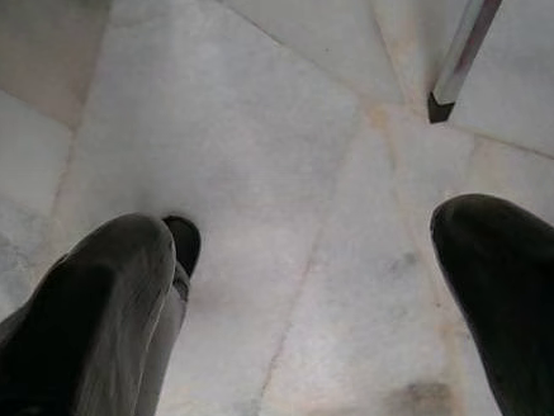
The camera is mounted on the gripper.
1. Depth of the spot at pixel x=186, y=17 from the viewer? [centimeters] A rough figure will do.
~60 centimeters
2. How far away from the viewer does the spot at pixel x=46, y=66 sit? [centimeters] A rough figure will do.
~59 centimeters
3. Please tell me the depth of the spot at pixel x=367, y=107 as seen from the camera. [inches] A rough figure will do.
~25 inches
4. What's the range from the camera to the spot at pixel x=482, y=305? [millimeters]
~88 millimeters
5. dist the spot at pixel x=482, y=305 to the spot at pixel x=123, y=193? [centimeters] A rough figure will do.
~58 centimeters
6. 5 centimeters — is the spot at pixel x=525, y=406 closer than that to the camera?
no
